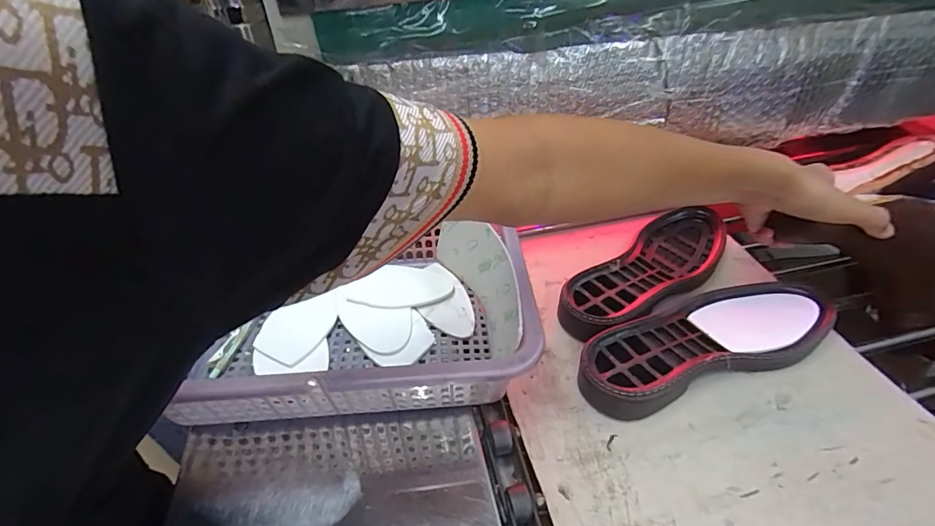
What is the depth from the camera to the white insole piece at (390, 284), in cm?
48.2
